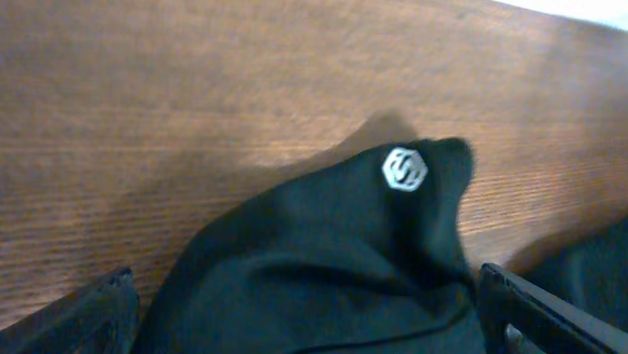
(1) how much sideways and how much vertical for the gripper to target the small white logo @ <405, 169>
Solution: 43 mm to the right; 2 mm up.
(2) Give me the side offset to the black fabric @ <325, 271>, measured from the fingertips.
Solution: 7 mm to the right.
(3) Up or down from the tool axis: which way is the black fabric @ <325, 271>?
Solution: Down.
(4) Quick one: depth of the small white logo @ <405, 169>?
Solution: 152 mm.
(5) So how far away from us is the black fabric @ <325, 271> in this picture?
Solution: 134 mm.
